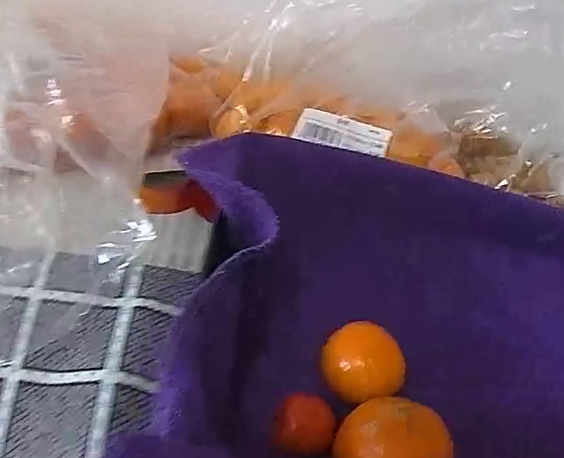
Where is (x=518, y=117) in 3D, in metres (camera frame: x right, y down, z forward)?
(0.167, -0.089, 0.363)

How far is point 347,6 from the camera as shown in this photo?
1.113 feet

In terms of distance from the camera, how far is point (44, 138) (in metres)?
0.246

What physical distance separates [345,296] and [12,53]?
0.221 m

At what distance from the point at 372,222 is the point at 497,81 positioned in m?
0.169

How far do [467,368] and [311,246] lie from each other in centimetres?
9.7

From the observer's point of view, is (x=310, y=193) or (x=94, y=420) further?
(x=310, y=193)

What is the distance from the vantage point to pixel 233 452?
0.531ft

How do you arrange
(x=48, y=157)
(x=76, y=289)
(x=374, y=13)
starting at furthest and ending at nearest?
(x=374, y=13), (x=48, y=157), (x=76, y=289)

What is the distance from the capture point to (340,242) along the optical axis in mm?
277

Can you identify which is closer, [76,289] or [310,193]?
[76,289]

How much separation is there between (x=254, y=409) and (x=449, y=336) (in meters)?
0.105

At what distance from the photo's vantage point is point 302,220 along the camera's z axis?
27.7 centimetres

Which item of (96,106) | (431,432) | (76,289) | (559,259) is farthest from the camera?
(559,259)

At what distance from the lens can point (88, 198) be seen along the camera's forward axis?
237 millimetres

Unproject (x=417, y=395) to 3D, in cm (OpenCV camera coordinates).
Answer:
(5.6, 6.8, 21.0)

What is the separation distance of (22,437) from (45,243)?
0.092m

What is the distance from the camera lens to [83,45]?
290 millimetres

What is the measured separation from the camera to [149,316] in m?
0.217

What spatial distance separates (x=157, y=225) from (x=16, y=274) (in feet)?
0.264

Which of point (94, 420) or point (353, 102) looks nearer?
point (94, 420)

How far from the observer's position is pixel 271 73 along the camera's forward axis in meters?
0.339

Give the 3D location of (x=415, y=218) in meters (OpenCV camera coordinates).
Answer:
(0.073, -0.007, 0.293)
